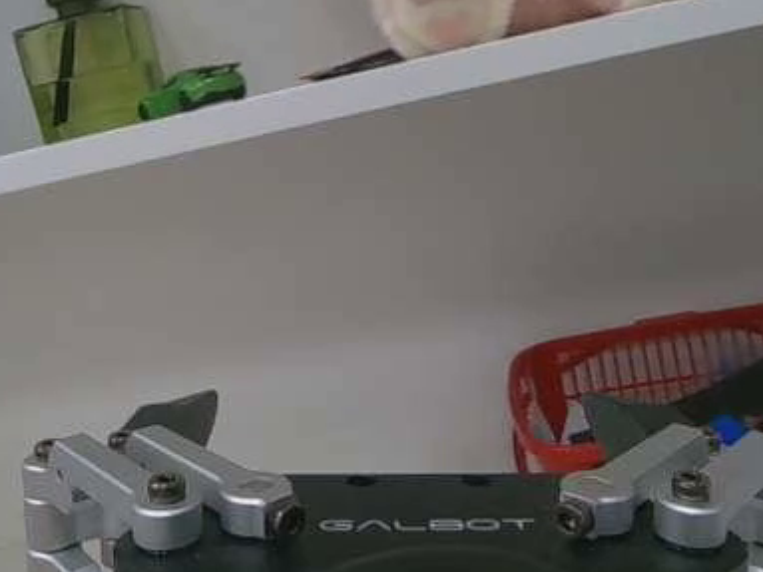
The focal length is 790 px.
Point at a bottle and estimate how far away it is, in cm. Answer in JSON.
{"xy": [90, 64], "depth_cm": 56.2}
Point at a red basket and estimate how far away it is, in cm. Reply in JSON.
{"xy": [662, 359], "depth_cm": 58.6}
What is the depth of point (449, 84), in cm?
34.6
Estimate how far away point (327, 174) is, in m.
0.594
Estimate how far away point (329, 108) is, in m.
0.350
